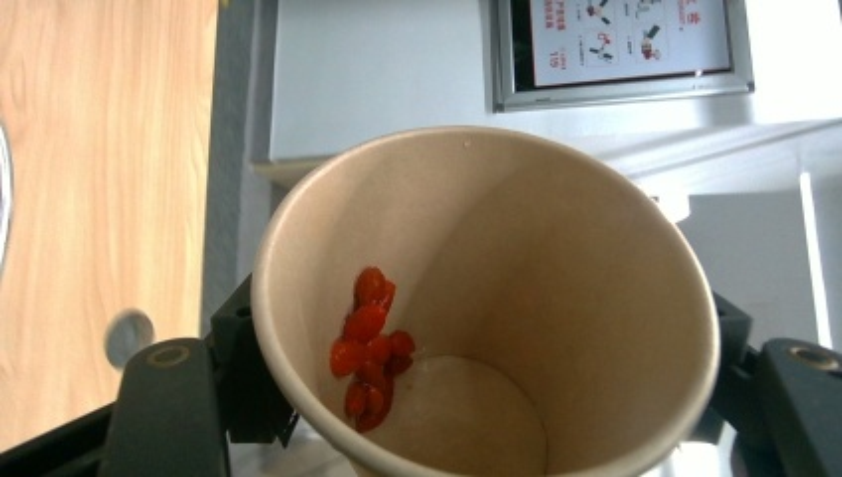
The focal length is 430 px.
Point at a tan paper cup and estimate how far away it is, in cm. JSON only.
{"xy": [487, 299], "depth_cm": 14.1}
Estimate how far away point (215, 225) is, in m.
1.41
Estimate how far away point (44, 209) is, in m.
0.30
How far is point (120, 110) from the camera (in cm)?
36.1
